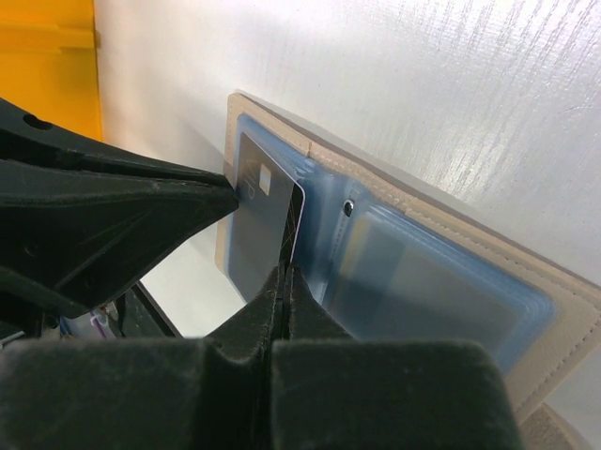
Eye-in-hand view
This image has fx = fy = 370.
- If you measured straight from point 261,42 to point 372,133 with a ruler, what would you get? Tell me briefly.
- Point 261,42 and point 372,133 sit about 6.4 cm from each other.
- Could you check if point 579,360 is closer to the camera than 6 cm? Write 1 for yes and 0 for no.
- 0
- checking depth order, point 103,296 or point 372,133 nearer the camera? Answer in a sentence.
- Point 103,296 and point 372,133 differ in depth, and the closer of them is point 372,133.
- At what distance from the camera does point 260,309 appear? Tell me briefly.
- Point 260,309 is at a depth of 9.9 cm.
- how far is point 260,309 from point 579,360 in real life
Tell me briefly.
- Between point 579,360 and point 260,309, the distance is 8.5 cm.
- Say which is more distant from the camera: point 364,142 or point 261,42. Answer in a sentence.
- Looking at point 364,142 and point 261,42, the one further back is point 261,42.
- What is the distance between point 98,80 and point 103,296, measured point to point? Answer in a sentence.
- Taking depth into account, point 98,80 and point 103,296 are 19.6 cm apart.
- Report the depth value at point 98,80. Tell me briefly.
- The z-distance from the camera to point 98,80 is 27.8 cm.
